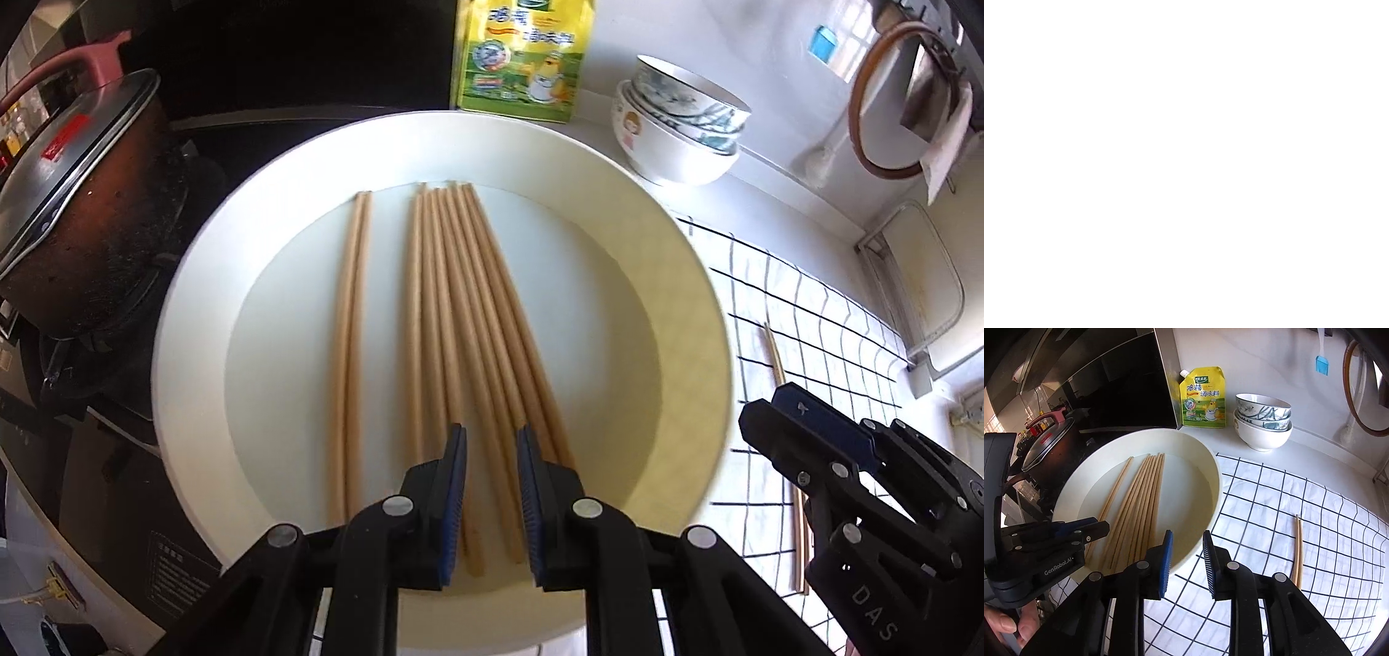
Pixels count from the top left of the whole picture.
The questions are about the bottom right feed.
Does the checked cloth at <1288, 505> fall at a range of less than 10 cm from the camera? -> no
The surface at <1243, 387> or the surface at <1209, 553>, which one's closer? -> the surface at <1209, 553>
From the camera, how far is the surface at <1145, 372>? Roughly is fine. -> approx. 28 cm
Which is closer to the camera if you compare the surface at <1184, 430> and the surface at <1097, 440>? -> the surface at <1184, 430>
i need the depth for the surface at <1098, 483>
Roughly is fine. -> approx. 30 cm
